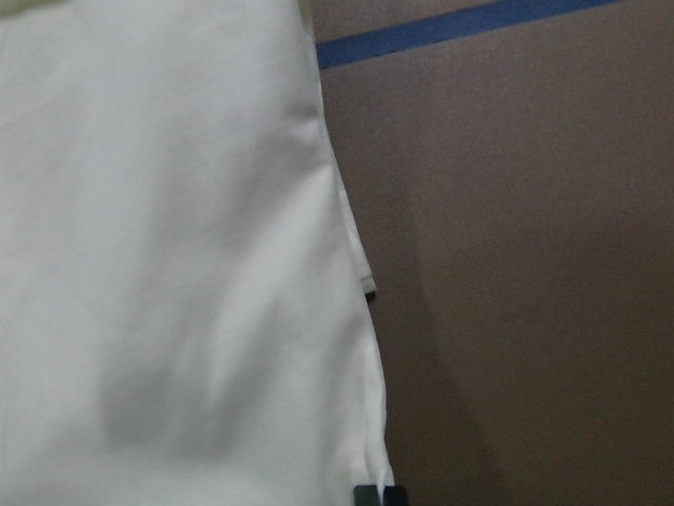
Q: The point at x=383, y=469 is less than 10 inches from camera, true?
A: Yes.
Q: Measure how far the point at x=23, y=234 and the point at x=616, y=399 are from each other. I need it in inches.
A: 8.9 inches.
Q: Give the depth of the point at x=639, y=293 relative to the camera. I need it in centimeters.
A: 16.7 centimeters.
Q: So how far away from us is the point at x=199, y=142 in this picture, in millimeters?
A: 176 millimeters.
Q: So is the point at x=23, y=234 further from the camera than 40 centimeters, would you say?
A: No.
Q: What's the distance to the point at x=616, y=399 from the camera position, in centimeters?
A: 16.6 centimeters.
